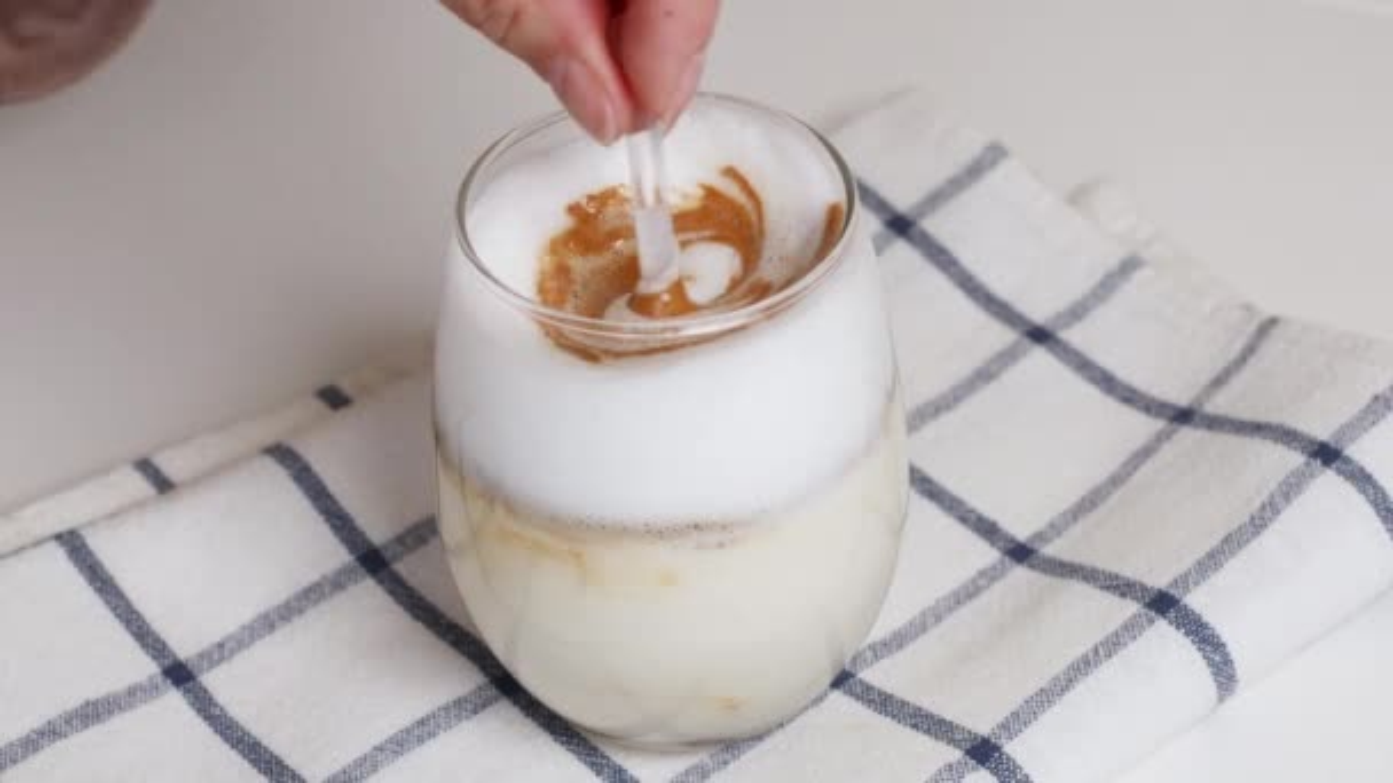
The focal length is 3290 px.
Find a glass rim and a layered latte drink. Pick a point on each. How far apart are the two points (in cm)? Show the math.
Glass rim: pixel (656, 326), depth ≈ 59.1 cm
Layered latte drink: pixel (670, 426), depth ≈ 59.8 cm
Offset in the image plane ≈ 1.8 cm
Depth offset = 59.8 - 59.1 = 0.7 cm
Distance = sqrt(offset in the image plane^2 + depth offset^2) = sqrt(1.8^2 + 0.7^2) = 1.9 cm
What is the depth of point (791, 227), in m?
0.630
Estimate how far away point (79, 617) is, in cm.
70.1
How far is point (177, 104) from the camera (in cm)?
84.8
